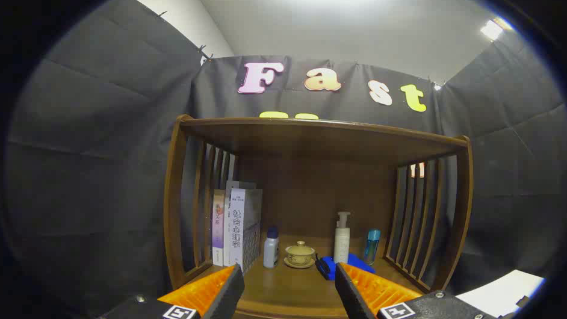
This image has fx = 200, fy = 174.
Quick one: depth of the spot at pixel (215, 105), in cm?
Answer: approximately 121.5 centimeters
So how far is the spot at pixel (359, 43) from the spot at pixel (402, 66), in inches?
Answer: approximately 28.4 inches
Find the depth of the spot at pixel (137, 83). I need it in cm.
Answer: approximately 76.9 centimeters
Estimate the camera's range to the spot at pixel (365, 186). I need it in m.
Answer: approximately 0.591 meters
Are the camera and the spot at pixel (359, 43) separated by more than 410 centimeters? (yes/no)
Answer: no
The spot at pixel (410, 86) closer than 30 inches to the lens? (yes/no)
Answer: no
